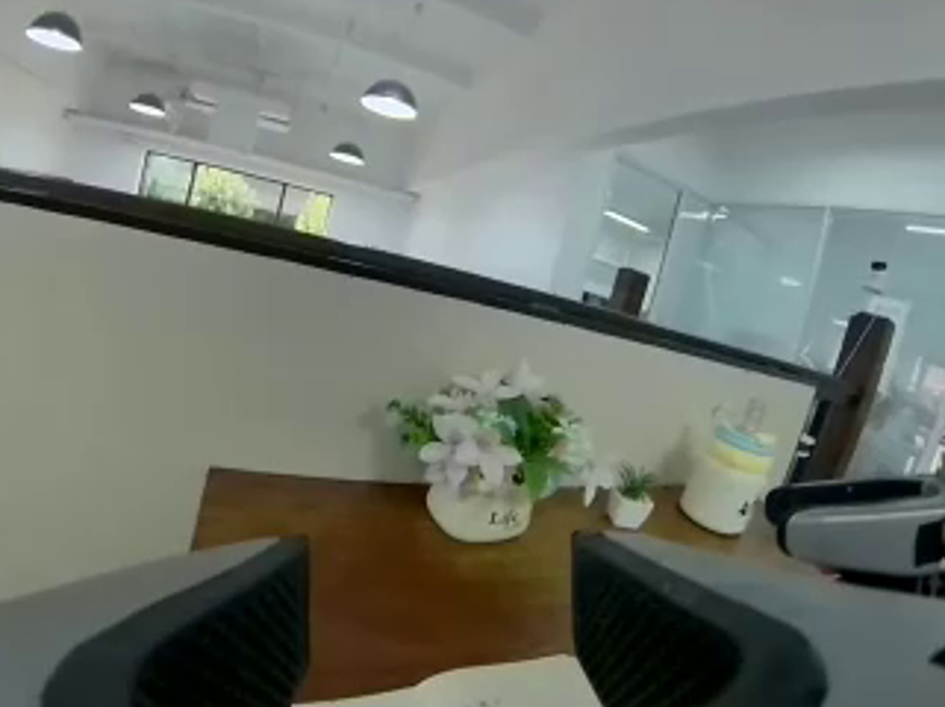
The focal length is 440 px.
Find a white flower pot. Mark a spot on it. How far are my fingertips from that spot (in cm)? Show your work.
Where the fingertips would meet: pixel (471, 530), depth ≈ 11.0 cm
White flower pot: pixel (501, 514), depth ≈ 47.2 cm
Ahead = object depth - fingertip depth = 47.2 - 11.0 = 36.2 cm
Right of the fingertips ≈ 6.0 cm
Down from the fingertips ≈ 15.7 cm
Distance = sqrt(ahead^2 + right^2 + down^2) = sqrt(36.2^2 + 6.0^2 + 15.7^2) = 39.9 cm
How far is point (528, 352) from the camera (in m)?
0.59
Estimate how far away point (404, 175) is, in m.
5.84
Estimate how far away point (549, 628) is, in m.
0.35
